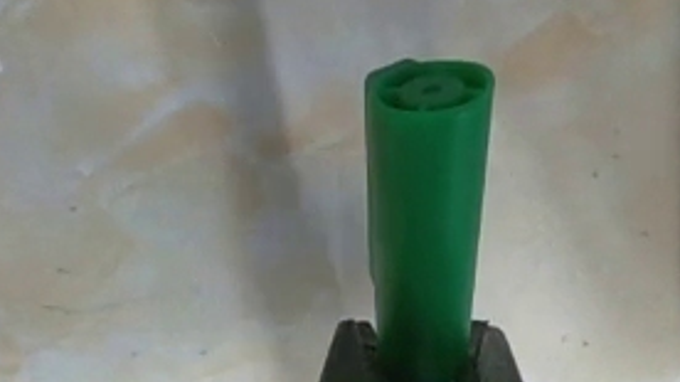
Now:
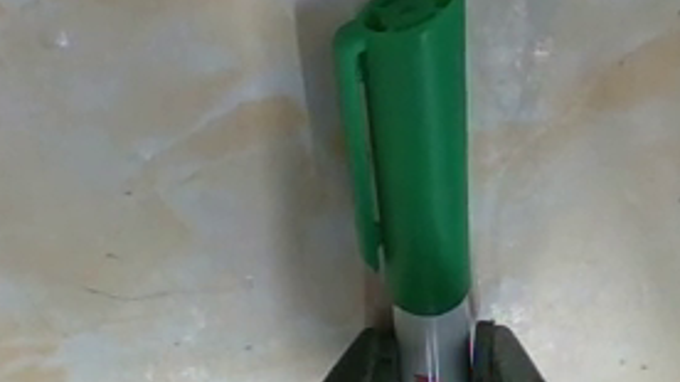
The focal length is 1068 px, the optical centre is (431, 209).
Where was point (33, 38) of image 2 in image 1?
out of view
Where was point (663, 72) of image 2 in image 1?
[559, 53]
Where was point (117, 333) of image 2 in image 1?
[75, 348]
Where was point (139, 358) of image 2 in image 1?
[99, 371]
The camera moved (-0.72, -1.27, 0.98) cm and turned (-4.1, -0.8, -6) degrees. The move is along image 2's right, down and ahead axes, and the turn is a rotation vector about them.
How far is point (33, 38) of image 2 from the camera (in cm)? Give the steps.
In image 1: out of view, so can't triangulate
Estimated depth ≈ 11.4 cm
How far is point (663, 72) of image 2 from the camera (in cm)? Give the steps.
In image 1: (559, 53)
Lens distortion: small
Corrected for the turn = (559, 53) rotated by (4.1, 0.8, 6) degrees = (596, -11)
Parallax in y = -11 - 72 = -83 px
Pixels from centre = -11 - 209 = -220 px
Depth = (focal length × move down - pixels from centre × move ahead) / parallax = (1068 × (-1.27) - (-220) × 0.98) / (-83) = (-1356.36 - (-215.6)) / (-83) = -1140.76 / (-83) = 13.7 cm
